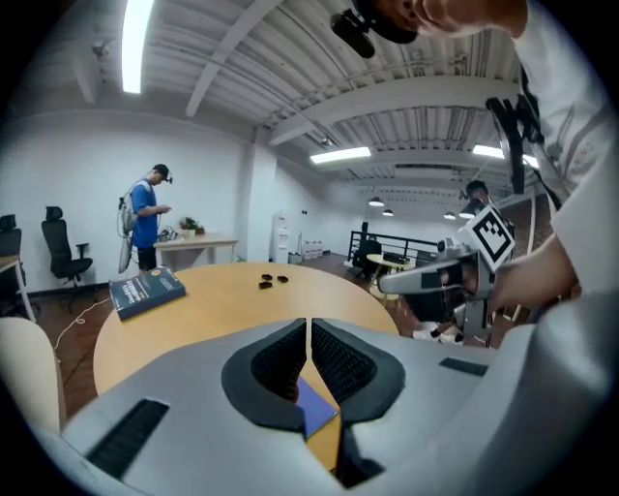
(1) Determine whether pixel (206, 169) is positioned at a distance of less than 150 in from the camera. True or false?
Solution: True.
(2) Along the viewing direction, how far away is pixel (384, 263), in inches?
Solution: 58.8 in.
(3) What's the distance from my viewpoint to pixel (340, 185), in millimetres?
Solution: 5443 mm.
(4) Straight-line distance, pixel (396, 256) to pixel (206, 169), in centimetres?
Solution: 315.6 cm.
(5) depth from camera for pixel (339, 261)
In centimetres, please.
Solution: 453.1 cm.
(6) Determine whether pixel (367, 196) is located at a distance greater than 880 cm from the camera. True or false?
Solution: False.
